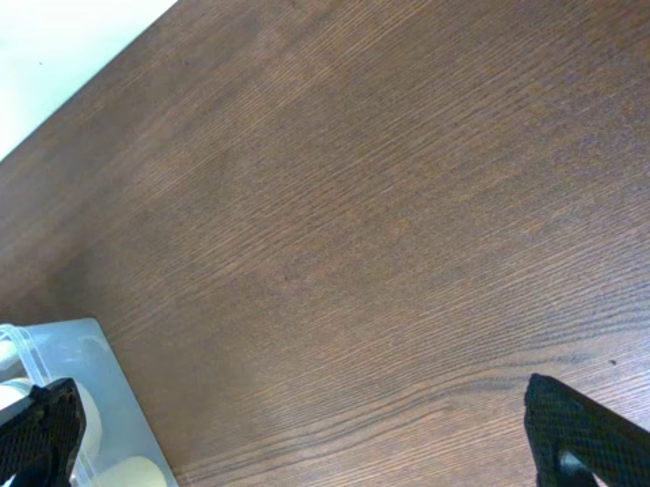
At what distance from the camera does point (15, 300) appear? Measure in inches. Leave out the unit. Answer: 18.4
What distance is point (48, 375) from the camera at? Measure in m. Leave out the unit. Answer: 0.342
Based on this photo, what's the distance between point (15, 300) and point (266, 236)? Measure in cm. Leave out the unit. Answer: 31.9
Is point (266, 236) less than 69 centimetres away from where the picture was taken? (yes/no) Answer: Yes.
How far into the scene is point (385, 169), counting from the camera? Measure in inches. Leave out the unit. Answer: 13.6
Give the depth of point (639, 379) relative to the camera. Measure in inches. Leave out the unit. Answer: 11.8
